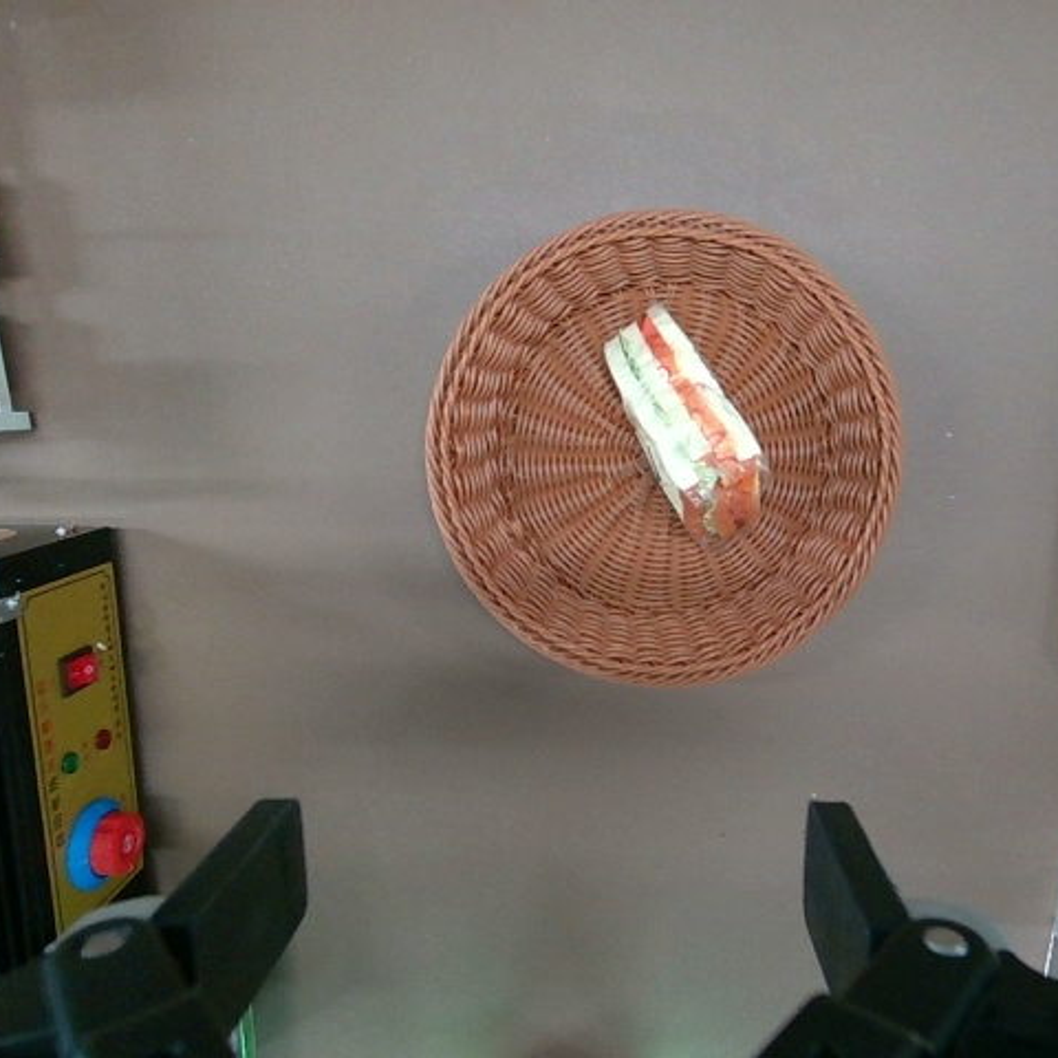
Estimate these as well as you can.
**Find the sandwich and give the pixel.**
x=684, y=419

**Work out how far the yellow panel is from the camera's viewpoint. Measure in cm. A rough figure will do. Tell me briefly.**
In camera coordinates, the yellow panel has a depth of 54 centimetres.

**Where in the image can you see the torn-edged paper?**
I can't tell, because I don't see any torn-edged paper.

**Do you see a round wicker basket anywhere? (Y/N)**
Y.

